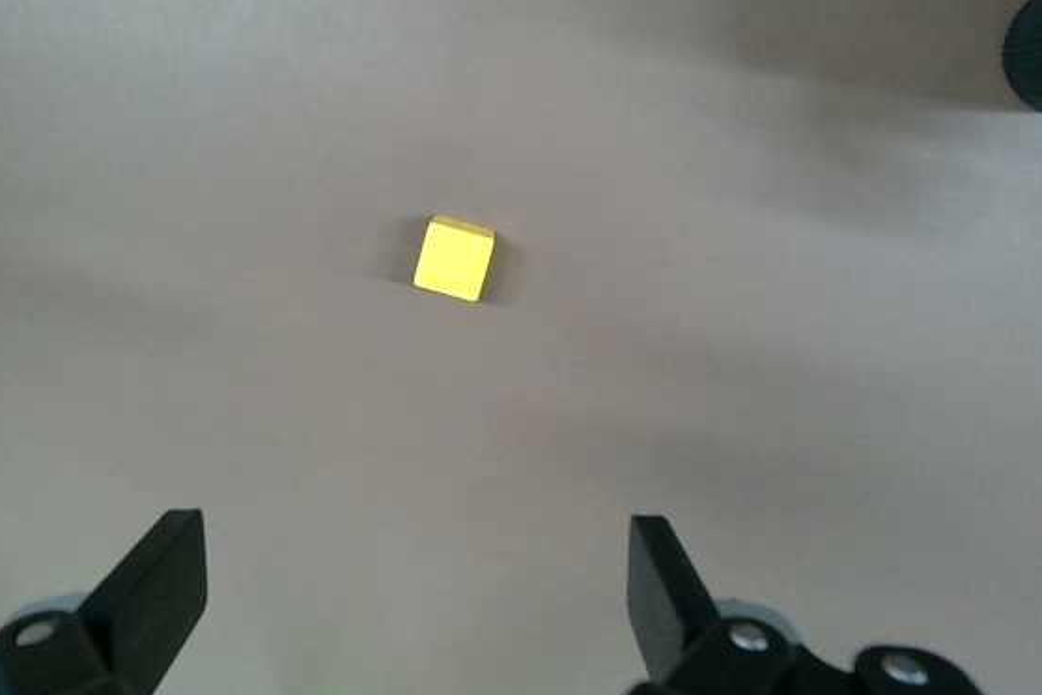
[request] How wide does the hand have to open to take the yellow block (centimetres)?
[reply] Something like 4.8 cm.
